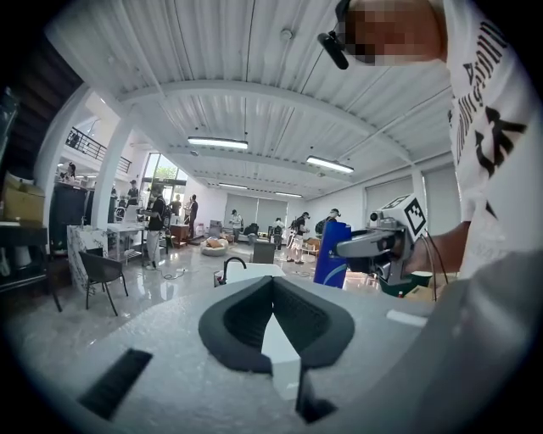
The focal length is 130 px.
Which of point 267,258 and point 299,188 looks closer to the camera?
point 267,258

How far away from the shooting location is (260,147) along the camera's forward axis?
9.221 ft

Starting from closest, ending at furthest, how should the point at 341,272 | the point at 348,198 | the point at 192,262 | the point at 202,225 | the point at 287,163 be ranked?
the point at 341,272 < the point at 192,262 < the point at 287,163 < the point at 348,198 < the point at 202,225

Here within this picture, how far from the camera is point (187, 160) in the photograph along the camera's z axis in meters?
3.60

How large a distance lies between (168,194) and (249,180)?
398.1cm

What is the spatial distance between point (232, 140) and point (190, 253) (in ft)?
10.86

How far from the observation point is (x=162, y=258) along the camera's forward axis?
2491 millimetres

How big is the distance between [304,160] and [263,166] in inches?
50.42

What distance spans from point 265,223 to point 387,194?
173.72 inches

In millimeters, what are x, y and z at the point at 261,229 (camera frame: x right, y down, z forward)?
(-416, 636, 5306)

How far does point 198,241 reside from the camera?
187.28 inches

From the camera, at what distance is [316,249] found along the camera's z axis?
4.35 m

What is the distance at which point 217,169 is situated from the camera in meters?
4.32

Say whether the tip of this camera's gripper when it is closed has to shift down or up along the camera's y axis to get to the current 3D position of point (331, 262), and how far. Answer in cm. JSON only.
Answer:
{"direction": "down", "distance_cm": 2.5}

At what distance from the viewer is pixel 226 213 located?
5.16m

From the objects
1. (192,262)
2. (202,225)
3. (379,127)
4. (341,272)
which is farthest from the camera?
(202,225)

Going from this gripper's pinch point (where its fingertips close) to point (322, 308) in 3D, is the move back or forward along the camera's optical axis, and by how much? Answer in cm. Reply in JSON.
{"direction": "back", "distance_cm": 5.1}

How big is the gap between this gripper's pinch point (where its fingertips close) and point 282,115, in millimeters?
2406

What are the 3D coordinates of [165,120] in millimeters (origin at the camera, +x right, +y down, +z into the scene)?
(-2104, -1862, 1768)

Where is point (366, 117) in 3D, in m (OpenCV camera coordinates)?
(1.492, -1.534, 1.462)

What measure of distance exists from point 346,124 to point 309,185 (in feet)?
11.65

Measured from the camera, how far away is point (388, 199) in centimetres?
286.8

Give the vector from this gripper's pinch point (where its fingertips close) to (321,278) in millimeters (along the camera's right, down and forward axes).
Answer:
(77, 58, 90)

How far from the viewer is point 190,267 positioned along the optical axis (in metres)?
2.49

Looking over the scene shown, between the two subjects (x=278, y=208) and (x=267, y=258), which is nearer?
(x=267, y=258)

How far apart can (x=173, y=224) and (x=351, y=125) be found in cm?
532.5

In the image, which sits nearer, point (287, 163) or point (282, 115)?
point (282, 115)
